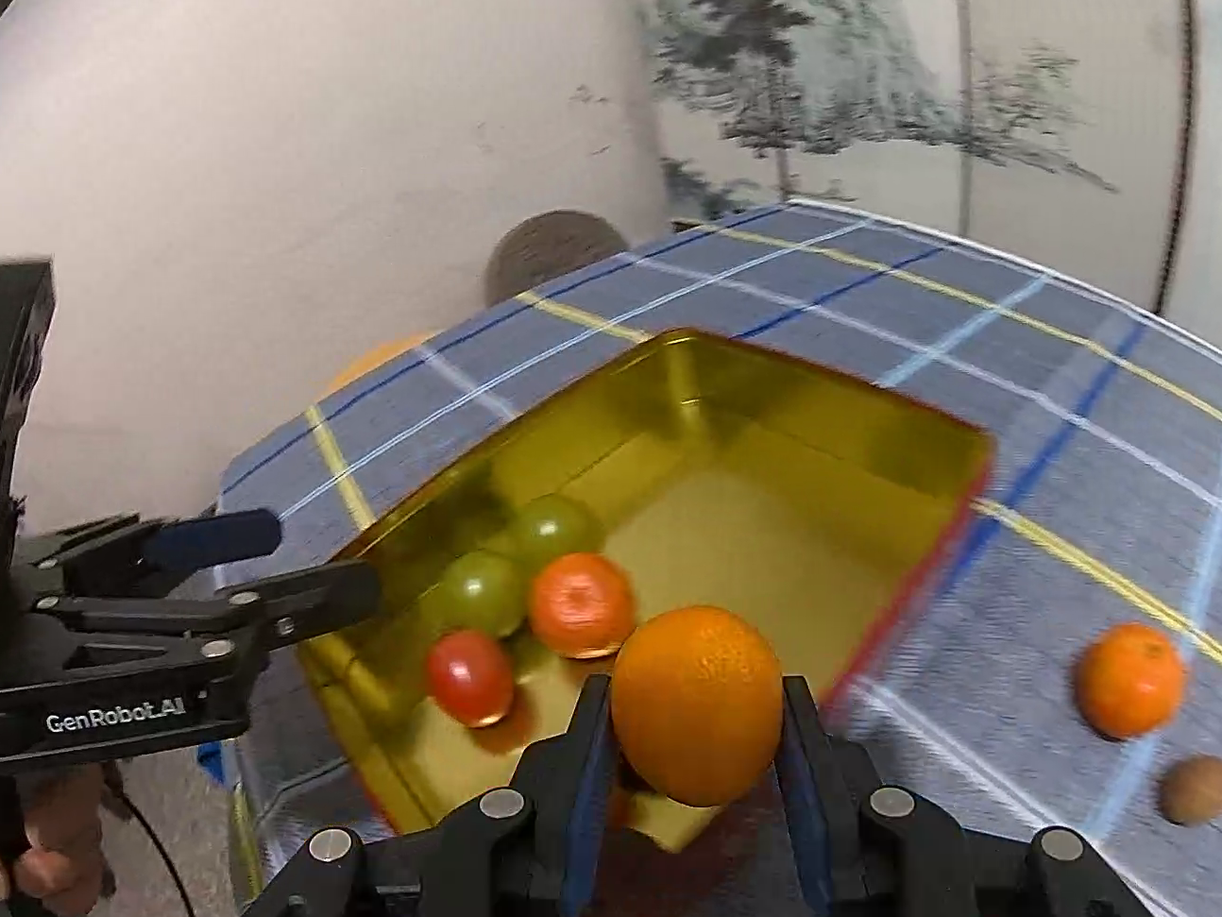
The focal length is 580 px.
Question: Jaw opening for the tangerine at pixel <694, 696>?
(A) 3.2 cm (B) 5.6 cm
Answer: (A)

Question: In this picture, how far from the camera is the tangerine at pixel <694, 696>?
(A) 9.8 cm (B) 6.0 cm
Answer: (A)

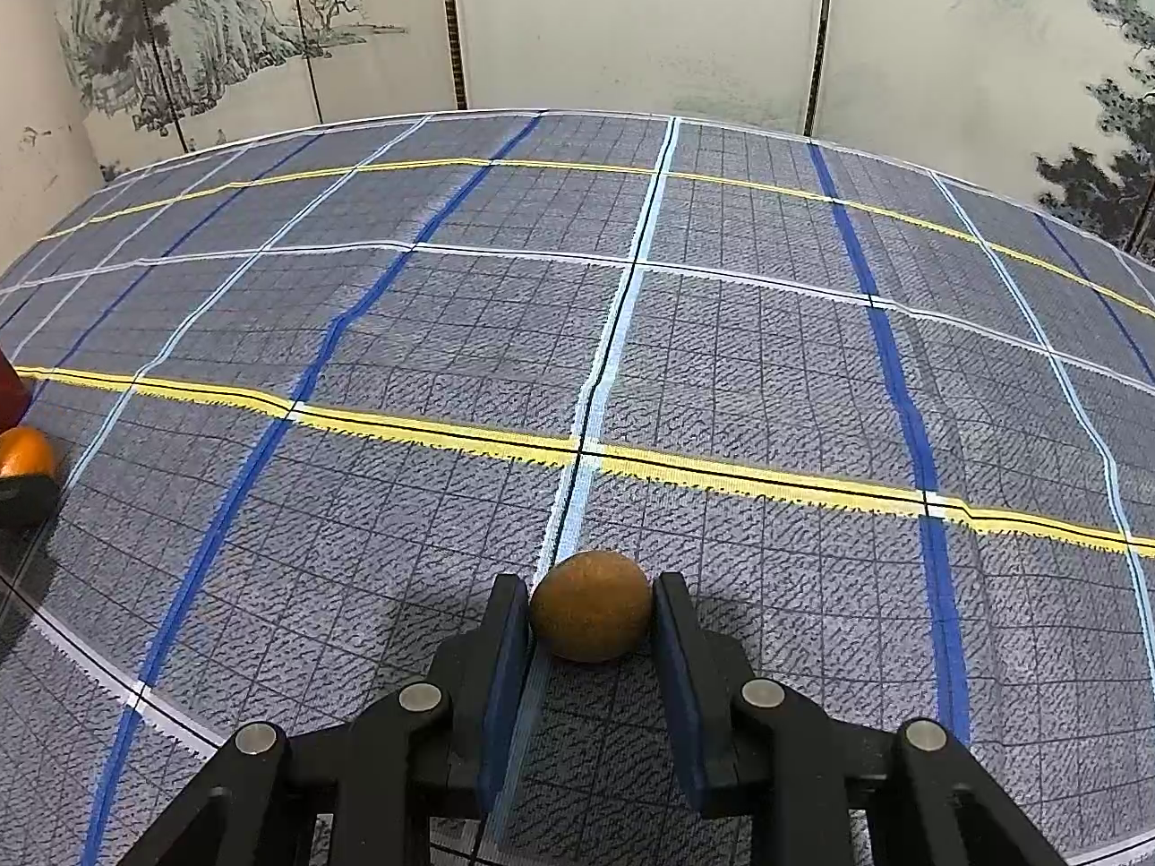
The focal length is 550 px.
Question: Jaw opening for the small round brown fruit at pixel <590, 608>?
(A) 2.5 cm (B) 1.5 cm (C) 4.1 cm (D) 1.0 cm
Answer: (A)

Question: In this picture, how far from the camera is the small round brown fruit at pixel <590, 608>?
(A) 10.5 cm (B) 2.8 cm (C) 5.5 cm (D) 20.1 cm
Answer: (A)

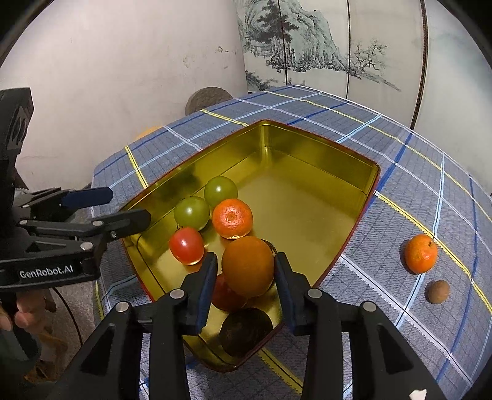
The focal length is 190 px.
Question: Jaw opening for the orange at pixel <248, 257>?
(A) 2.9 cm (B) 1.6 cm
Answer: (A)

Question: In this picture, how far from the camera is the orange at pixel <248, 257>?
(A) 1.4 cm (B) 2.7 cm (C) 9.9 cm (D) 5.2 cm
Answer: (C)

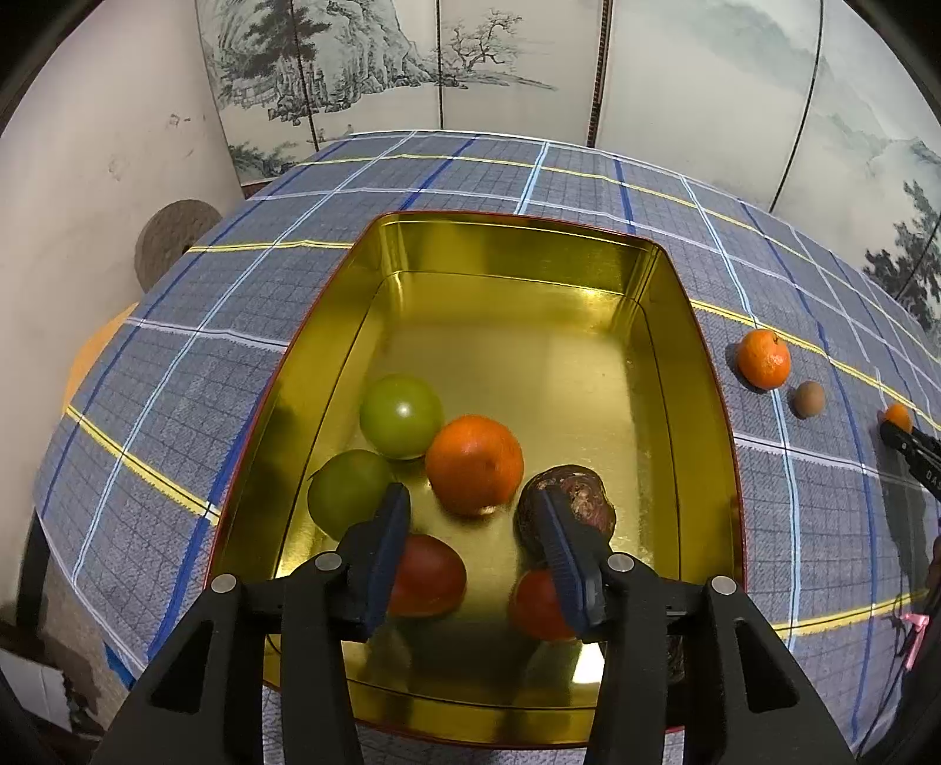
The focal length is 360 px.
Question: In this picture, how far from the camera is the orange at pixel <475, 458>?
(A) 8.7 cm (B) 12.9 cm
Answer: (B)

